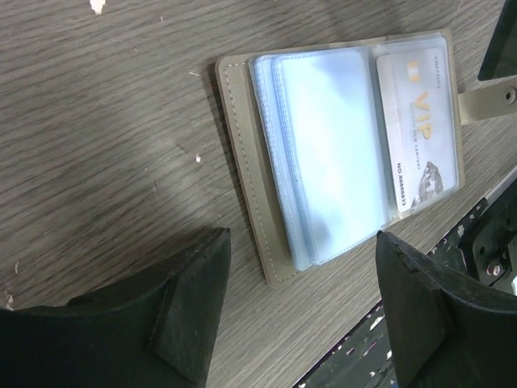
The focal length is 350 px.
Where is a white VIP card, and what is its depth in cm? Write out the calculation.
Position in the image: (414, 70)
Edges: (410, 50), (431, 199)
Span in pixels = sqrt((431 - 410)^2 + (199 - 50)^2) = 150 px
Real span ≈ 8.7 cm
Depth = focal length * real span / span in pixels = 350 * 8.7 / 150 = 20.3 cm
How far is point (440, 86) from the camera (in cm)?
20.9
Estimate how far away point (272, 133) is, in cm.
14.7
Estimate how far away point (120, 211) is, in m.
0.128
